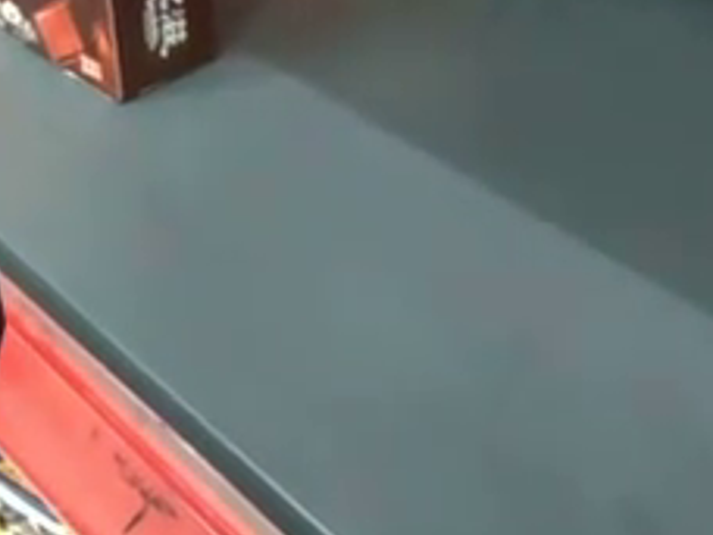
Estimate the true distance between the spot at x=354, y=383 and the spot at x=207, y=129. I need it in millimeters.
122 millimeters
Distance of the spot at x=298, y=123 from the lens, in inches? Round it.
14 inches
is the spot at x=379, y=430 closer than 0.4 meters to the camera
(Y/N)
Y
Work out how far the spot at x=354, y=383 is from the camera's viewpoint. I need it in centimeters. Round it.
27 centimeters
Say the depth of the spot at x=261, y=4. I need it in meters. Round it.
0.42 meters
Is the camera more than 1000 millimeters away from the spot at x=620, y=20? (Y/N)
N
